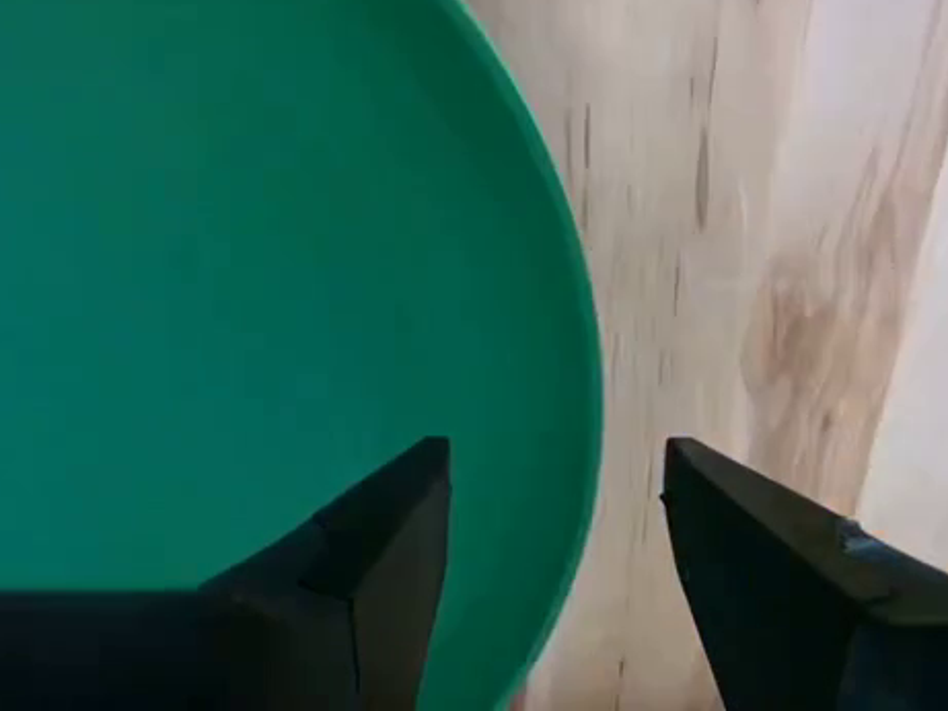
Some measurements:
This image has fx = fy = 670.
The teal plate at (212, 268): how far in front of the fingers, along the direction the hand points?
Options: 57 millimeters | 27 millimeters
57 millimeters
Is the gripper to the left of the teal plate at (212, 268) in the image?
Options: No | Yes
No
